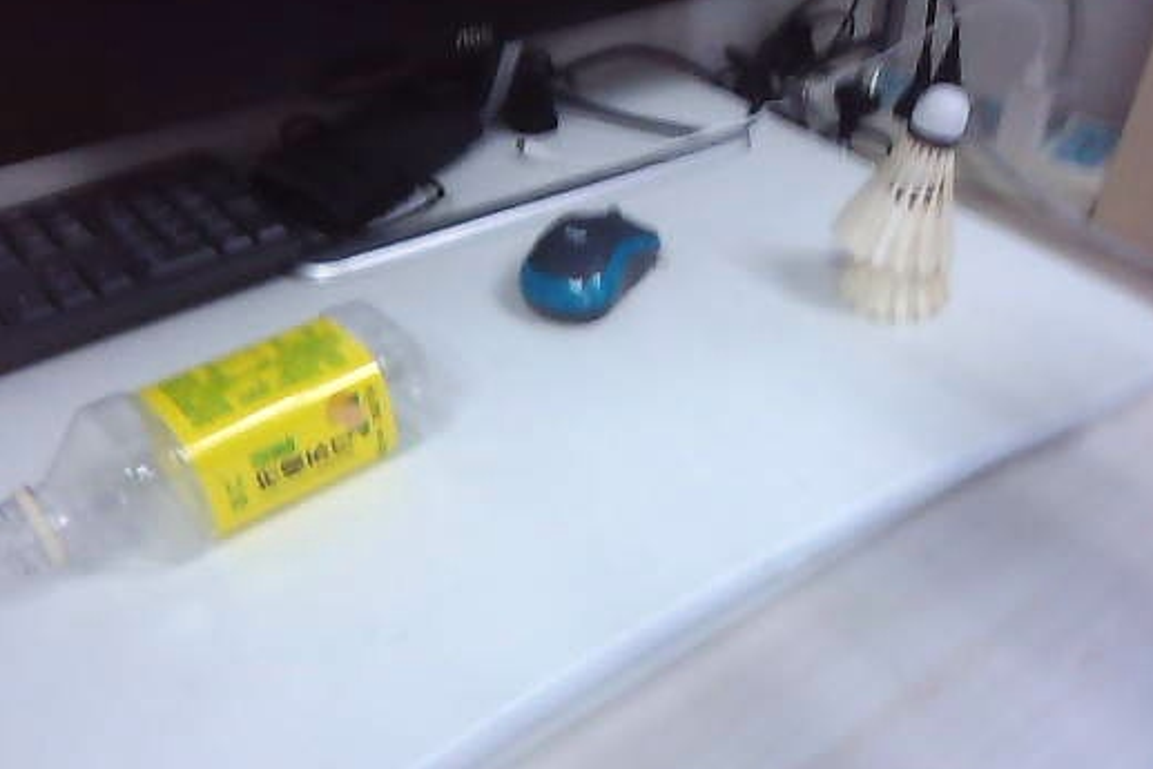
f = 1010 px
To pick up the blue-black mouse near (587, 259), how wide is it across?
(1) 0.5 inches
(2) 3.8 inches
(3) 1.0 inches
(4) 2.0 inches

4

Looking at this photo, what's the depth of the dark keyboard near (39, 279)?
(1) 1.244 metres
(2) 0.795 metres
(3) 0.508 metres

3

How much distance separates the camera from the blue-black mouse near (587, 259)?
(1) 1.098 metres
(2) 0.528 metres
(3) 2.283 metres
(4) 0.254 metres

2

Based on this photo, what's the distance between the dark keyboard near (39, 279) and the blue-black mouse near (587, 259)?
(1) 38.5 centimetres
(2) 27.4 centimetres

2

